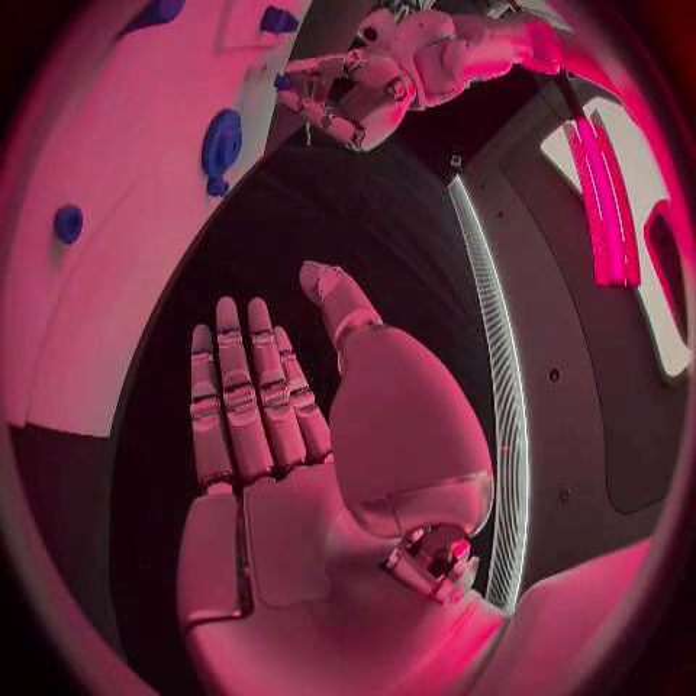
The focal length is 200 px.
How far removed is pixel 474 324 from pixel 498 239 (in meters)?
0.875

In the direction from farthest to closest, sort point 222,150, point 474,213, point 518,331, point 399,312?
point 474,213, point 518,331, point 399,312, point 222,150

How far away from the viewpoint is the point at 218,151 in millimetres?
132

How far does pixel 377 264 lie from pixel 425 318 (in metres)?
0.361

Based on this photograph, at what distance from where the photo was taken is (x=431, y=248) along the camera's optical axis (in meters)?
1.312

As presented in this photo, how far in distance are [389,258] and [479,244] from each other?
157.3cm

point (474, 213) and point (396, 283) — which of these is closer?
point (396, 283)

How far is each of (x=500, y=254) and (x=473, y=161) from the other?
51.40 inches

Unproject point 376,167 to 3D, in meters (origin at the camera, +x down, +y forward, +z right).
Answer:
(-1.081, 1.224, 0.245)

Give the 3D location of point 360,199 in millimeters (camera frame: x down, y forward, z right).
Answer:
(-673, 991, 95)

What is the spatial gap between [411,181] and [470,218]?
995 mm

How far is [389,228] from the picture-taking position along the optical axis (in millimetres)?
1061

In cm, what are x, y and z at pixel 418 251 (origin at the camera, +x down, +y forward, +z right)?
(-50.5, 117.8, 49.1)

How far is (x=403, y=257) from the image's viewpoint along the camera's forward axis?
41.91 inches

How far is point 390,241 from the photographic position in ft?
3.387

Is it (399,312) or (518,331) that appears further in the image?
(518,331)

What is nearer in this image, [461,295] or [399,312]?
[399,312]

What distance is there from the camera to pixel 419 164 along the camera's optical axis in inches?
73.67

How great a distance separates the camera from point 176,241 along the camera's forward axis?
0.145 meters

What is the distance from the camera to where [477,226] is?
178.9 centimetres

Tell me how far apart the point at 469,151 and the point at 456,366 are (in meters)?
2.481

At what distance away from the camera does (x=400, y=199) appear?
126.9 centimetres

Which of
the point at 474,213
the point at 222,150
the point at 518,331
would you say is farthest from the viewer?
the point at 474,213
